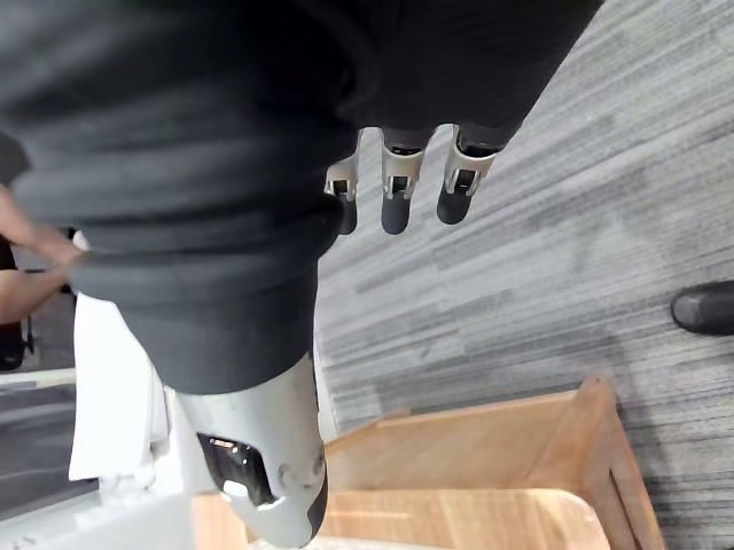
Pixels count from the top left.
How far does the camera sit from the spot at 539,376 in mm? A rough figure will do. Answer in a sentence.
The distance between the lens and the spot at 539,376 is 603 mm.
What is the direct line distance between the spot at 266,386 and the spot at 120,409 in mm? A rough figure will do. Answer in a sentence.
In the real scene, the spot at 266,386 and the spot at 120,409 are separated by 697 mm, point to point.
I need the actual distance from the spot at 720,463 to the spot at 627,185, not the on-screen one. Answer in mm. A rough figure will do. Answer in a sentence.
From the spot at 720,463 to the spot at 627,185 it is 414 mm.
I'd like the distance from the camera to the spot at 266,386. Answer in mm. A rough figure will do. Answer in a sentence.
The spot at 266,386 is at a depth of 62 mm.
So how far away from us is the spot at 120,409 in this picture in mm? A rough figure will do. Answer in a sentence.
The depth at the spot at 120,409 is 604 mm.
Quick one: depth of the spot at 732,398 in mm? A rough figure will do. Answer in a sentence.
In camera coordinates, the spot at 732,398 has a depth of 459 mm.
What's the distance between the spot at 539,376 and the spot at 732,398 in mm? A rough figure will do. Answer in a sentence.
In the real scene, the spot at 539,376 and the spot at 732,398 are separated by 239 mm, point to point.
